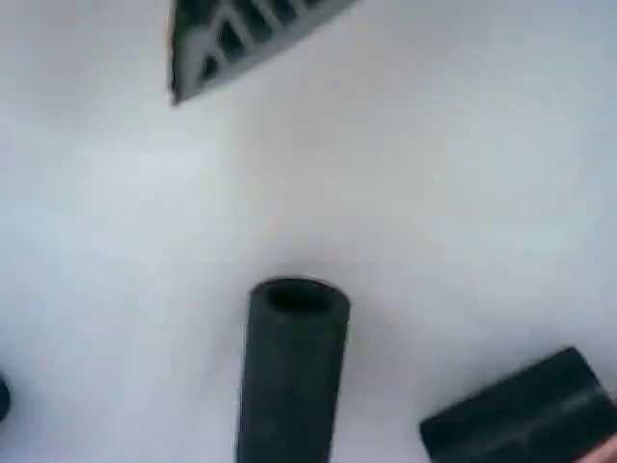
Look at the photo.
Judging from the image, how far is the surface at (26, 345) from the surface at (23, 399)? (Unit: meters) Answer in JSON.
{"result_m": 0.018}
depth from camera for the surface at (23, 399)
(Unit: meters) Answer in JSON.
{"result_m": 0.149}
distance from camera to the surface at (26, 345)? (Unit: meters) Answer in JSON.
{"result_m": 0.150}
